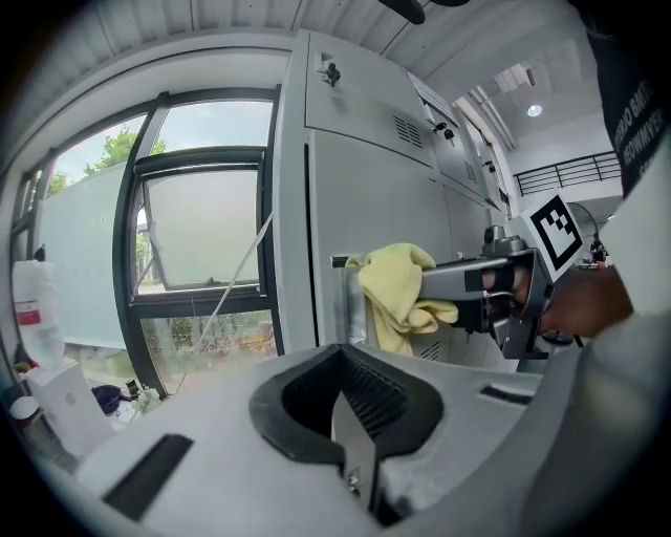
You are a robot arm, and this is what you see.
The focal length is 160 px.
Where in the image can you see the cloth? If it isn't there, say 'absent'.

(396, 296)

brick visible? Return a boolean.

false

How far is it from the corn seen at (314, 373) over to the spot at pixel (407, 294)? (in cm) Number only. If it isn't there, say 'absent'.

absent

